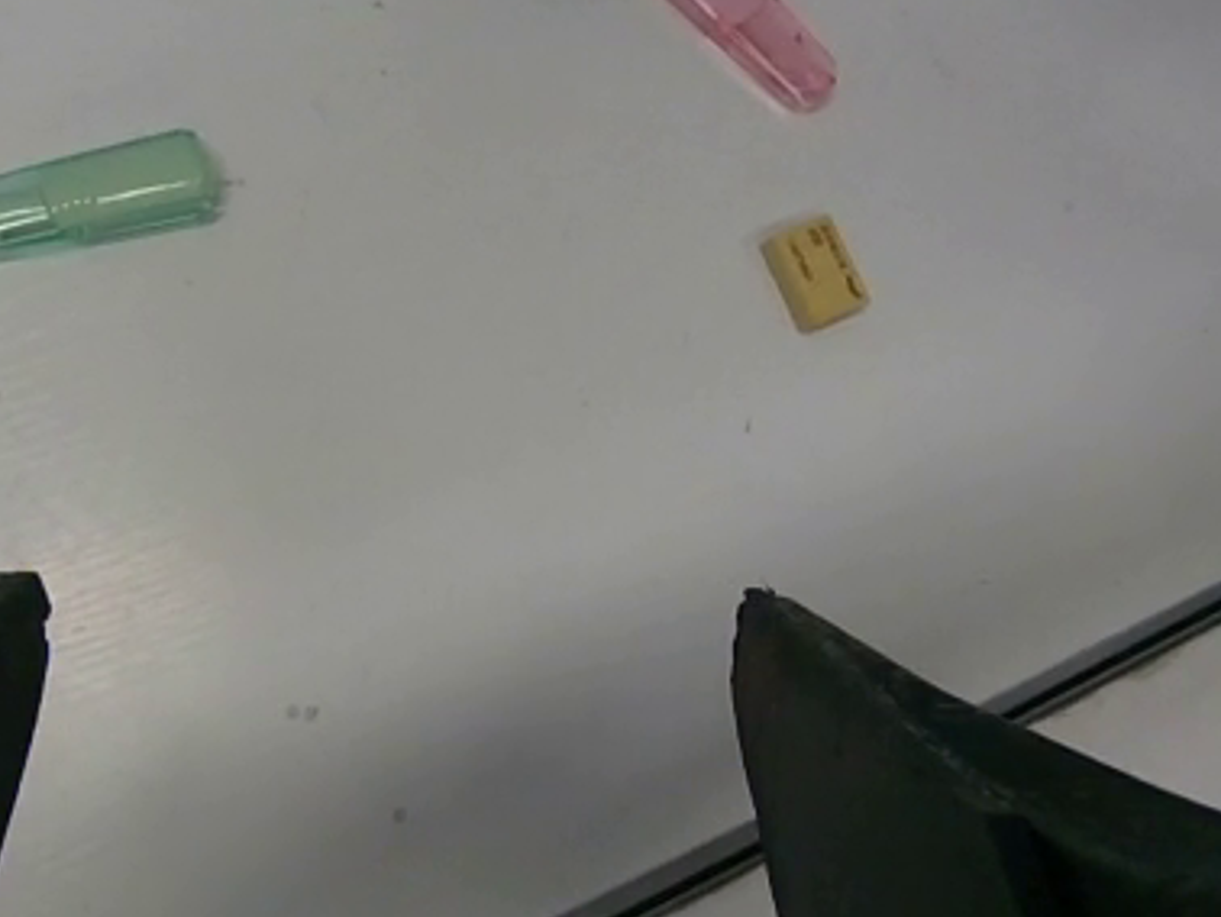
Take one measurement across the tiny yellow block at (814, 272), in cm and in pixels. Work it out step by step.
Actual size ≈ 3.4 cm
Endpoints: (791, 226), (839, 321)
Size in the image = sqrt((839 - 791)^2 + (321 - 226)^2) = 106 px
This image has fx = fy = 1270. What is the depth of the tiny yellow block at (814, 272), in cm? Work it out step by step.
Depth = focal length * actual size / size in the image = 1270 * 3.4 / 106 = 40.7 cm
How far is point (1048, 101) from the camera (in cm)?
44.1
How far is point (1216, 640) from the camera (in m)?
0.416
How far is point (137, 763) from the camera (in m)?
0.355
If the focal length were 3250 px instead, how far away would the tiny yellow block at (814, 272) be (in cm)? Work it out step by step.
Depth = focal length * actual size / size in the image = 3250 * 3.4 / 106 = 104.2 cm
